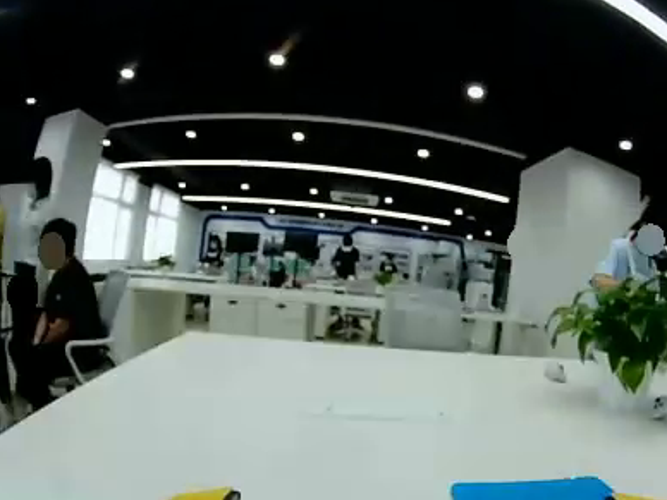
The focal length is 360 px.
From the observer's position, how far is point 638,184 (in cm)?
267.2

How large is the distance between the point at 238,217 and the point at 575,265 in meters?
4.89

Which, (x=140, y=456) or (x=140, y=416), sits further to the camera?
(x=140, y=416)

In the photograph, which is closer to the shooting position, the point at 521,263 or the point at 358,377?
the point at 358,377

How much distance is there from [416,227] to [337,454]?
5051 mm

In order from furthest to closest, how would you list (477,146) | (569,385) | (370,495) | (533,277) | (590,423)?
(477,146), (533,277), (569,385), (590,423), (370,495)

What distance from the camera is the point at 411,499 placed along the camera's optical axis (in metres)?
0.31

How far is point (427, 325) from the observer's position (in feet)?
5.87

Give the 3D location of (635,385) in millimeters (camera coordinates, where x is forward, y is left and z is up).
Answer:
(501, -598, -254)

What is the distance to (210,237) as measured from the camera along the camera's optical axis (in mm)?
5870

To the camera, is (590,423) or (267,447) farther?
(590,423)

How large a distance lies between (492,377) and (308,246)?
4706mm

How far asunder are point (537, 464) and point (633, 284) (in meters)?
0.53

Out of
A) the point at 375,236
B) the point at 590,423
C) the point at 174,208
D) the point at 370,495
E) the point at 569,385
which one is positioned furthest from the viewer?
the point at 174,208

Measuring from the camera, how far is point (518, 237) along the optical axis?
139.43 inches

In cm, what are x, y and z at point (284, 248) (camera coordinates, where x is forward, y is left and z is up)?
(554.3, 75.3, 4.1)

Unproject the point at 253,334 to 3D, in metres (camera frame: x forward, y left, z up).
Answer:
(2.661, 0.622, -0.607)

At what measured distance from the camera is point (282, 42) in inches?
103.10

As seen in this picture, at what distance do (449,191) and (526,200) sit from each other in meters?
1.52

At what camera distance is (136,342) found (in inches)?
104.68

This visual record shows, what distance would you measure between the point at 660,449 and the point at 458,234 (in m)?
4.87

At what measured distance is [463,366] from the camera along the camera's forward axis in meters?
0.93

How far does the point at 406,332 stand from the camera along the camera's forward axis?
1755mm
